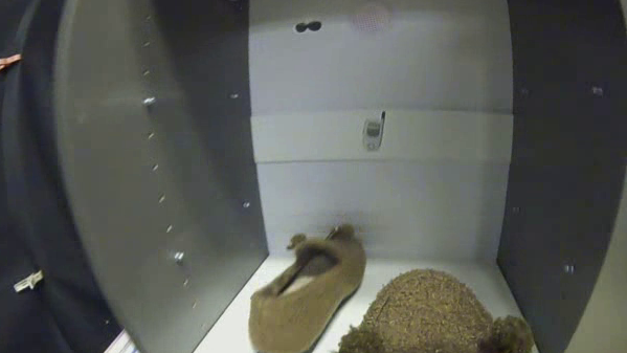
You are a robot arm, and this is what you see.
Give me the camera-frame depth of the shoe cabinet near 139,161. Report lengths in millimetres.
261 mm
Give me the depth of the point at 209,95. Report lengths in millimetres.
366 mm
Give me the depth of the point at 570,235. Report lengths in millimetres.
209 mm
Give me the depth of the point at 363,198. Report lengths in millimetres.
457 mm
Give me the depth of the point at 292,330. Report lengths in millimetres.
268 mm
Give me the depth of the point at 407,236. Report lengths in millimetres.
455 mm
